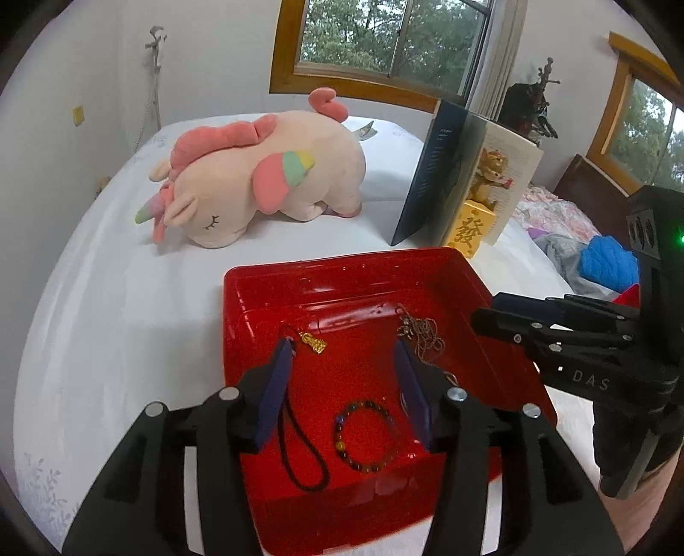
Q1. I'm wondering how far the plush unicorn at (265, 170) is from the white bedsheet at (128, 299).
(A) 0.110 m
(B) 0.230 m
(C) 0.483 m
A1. B

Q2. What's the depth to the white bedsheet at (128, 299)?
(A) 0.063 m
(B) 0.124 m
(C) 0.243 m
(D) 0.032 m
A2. C

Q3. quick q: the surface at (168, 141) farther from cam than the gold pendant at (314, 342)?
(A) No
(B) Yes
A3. B

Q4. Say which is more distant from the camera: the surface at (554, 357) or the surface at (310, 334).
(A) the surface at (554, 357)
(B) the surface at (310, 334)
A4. B

